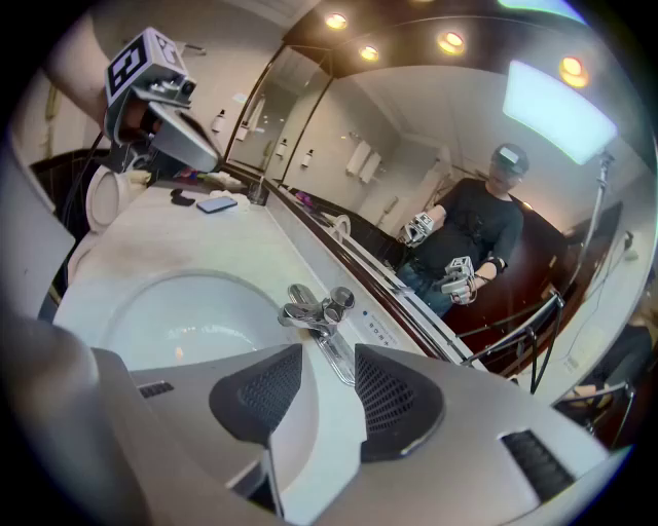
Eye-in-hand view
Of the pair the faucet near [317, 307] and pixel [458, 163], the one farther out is pixel [458, 163].
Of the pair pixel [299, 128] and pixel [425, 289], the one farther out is pixel [299, 128].
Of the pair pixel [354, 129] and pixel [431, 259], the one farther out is pixel [354, 129].
